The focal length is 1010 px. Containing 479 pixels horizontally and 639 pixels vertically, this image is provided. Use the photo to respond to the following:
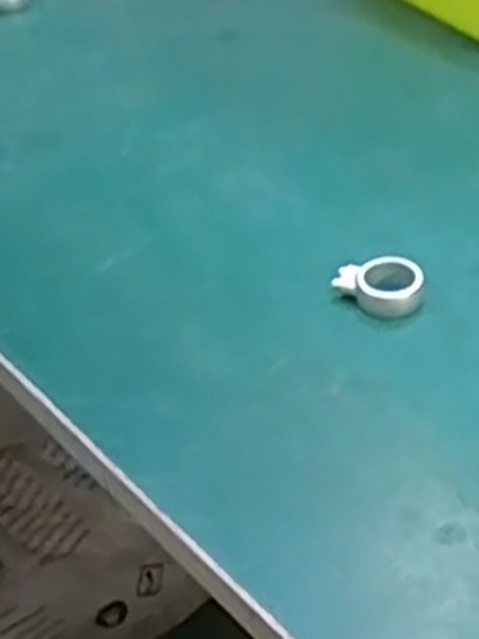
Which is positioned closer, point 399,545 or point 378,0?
point 399,545

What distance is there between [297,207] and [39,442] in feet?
1.829

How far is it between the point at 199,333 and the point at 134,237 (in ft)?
0.229

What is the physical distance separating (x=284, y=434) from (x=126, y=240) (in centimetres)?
13.3

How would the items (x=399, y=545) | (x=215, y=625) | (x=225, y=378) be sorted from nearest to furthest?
(x=399, y=545) → (x=225, y=378) → (x=215, y=625)

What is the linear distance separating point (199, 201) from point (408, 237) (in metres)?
0.095

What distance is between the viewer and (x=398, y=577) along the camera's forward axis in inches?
11.26

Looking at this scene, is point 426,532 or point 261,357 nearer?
point 426,532

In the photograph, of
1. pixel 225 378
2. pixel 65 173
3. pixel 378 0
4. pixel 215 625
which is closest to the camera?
pixel 225 378

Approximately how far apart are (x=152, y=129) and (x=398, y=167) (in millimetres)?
125

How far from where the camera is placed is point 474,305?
1.255 feet

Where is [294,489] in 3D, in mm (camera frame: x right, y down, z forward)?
(17, 55, 321)

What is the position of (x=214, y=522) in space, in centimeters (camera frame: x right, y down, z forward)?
(-0.8, 6.4, 31.6)

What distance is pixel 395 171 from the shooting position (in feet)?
1.509

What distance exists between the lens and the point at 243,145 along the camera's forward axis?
1.629 ft

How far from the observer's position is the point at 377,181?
453mm

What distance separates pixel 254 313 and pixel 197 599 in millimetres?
733

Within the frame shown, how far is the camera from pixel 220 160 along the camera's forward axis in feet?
1.597

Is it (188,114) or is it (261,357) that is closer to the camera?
(261,357)

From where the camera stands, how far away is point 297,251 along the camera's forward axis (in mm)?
416

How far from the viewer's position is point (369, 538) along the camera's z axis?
30.0 cm

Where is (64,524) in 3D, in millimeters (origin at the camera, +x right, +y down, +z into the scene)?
(-161, 190, 948)

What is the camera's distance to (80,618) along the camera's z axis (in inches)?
37.71
